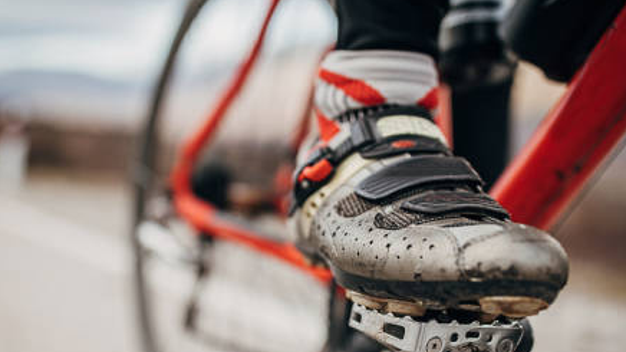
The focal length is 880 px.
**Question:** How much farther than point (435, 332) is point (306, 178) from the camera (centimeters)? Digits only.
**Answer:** 10.4

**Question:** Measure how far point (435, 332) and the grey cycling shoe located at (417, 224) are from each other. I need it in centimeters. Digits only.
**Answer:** 6.6

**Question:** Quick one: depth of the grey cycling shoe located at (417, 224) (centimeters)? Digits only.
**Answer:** 52.3

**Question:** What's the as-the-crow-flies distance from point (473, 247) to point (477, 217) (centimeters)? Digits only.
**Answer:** 4.2

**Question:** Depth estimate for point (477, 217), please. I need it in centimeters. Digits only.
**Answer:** 52.3

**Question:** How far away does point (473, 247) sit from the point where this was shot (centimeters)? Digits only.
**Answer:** 48.7

